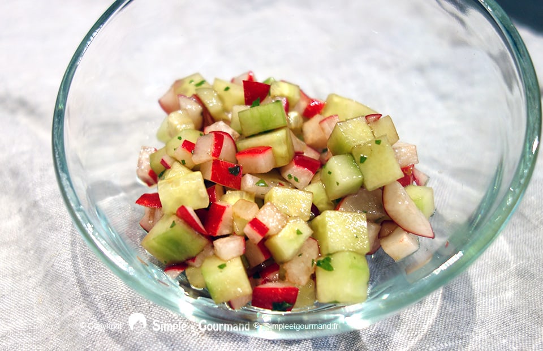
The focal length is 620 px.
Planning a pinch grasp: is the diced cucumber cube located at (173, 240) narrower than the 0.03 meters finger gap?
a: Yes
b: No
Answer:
a: Yes
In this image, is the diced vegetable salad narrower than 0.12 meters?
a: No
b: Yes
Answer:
b: Yes
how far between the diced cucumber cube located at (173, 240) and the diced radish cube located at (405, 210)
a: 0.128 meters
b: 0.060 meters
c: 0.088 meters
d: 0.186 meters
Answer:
b: 0.060 meters
